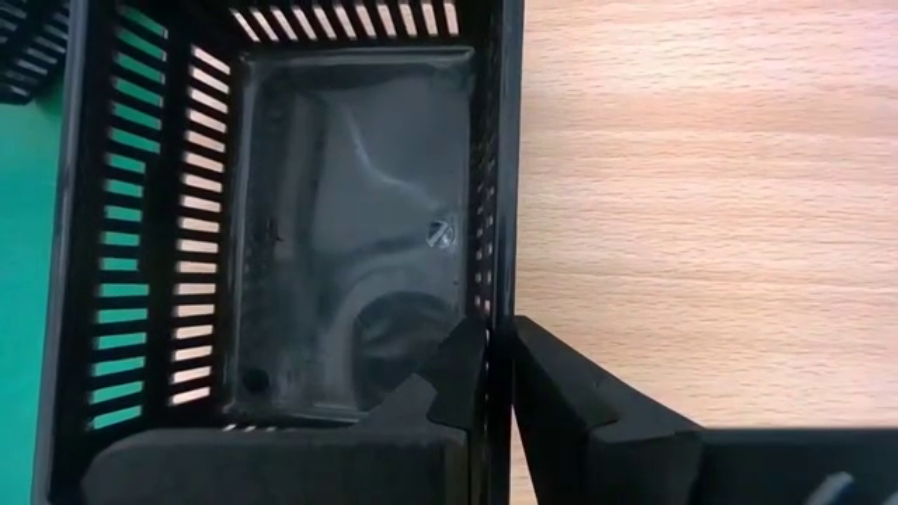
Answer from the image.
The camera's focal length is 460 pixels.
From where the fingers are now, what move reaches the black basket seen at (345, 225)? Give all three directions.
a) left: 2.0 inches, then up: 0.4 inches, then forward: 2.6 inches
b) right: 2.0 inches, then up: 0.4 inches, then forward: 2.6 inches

a

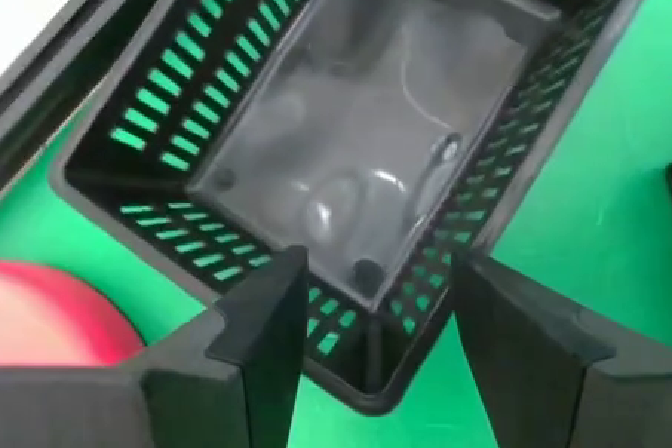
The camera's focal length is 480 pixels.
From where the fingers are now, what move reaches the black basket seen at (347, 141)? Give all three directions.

left: 0.2 inches, then up: 0.5 inches, then forward: 2.9 inches

